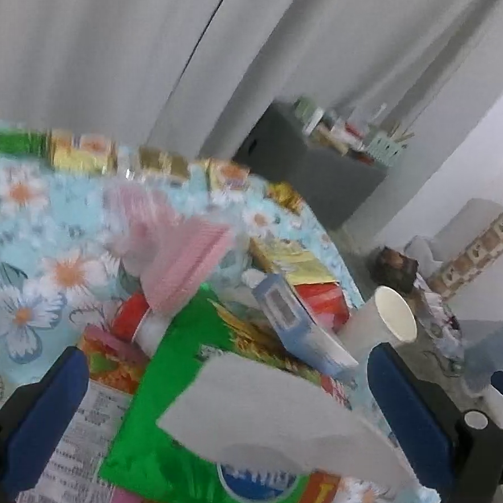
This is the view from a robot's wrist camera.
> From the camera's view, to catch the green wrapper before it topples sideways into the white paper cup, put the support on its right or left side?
Right.
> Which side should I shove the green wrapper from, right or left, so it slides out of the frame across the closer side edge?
Right.
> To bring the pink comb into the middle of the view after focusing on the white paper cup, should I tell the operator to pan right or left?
Left.
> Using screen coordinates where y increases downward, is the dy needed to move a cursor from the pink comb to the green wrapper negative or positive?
Positive.
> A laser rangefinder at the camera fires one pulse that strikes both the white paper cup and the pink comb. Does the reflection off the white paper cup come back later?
Yes.
